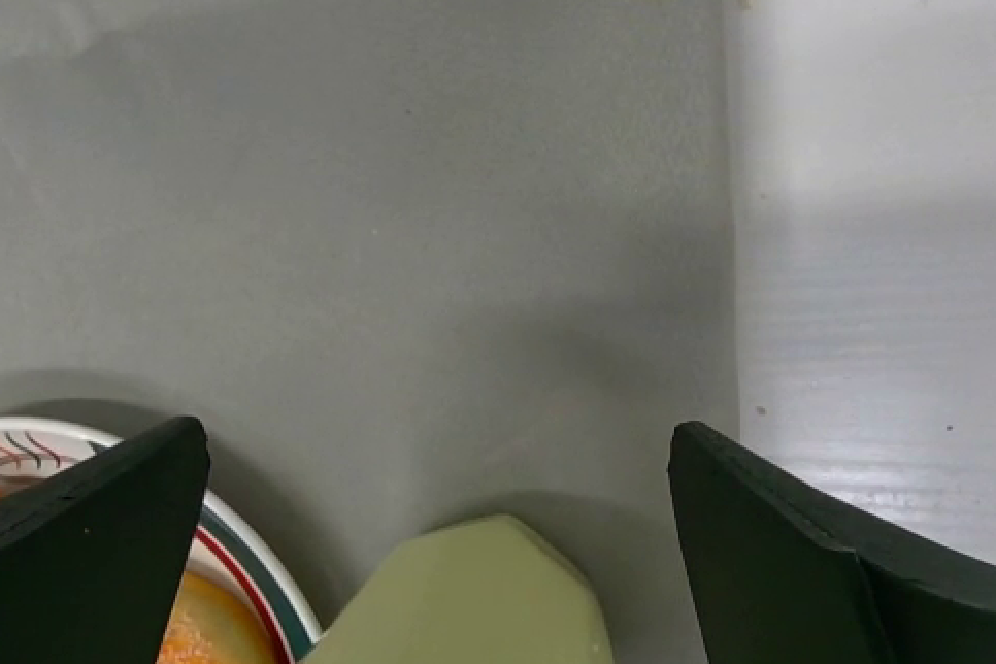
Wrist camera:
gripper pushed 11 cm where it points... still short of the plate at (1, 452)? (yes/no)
No
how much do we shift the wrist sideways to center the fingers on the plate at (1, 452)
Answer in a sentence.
The arm's lateral step to align the jaws with the plate at (1, 452) is 14.7 cm to the left.
